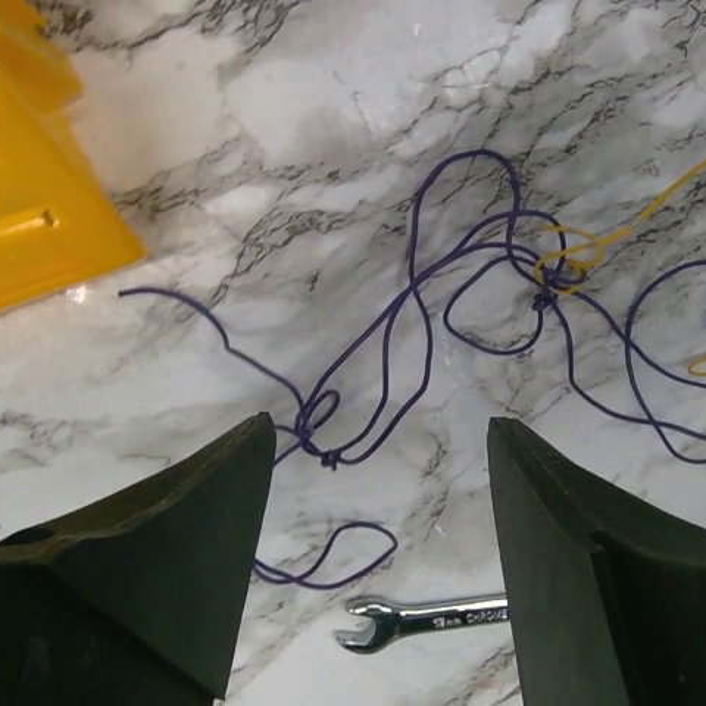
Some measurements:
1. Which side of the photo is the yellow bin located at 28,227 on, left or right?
Left.
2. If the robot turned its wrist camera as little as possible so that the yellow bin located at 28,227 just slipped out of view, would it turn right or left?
Right.
